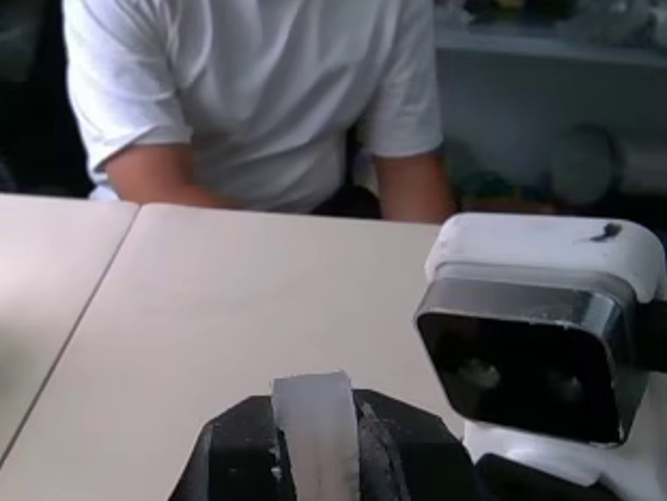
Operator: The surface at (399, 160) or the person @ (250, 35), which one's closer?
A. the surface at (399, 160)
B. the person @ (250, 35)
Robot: B
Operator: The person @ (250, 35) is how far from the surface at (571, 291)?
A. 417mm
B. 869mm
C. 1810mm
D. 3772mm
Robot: B
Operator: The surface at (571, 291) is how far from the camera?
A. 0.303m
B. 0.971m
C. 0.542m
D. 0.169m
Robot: D
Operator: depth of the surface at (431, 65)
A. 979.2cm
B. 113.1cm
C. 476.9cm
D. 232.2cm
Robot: B
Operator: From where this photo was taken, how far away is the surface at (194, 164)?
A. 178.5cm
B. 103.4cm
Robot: B
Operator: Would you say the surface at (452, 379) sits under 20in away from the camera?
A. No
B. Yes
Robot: B
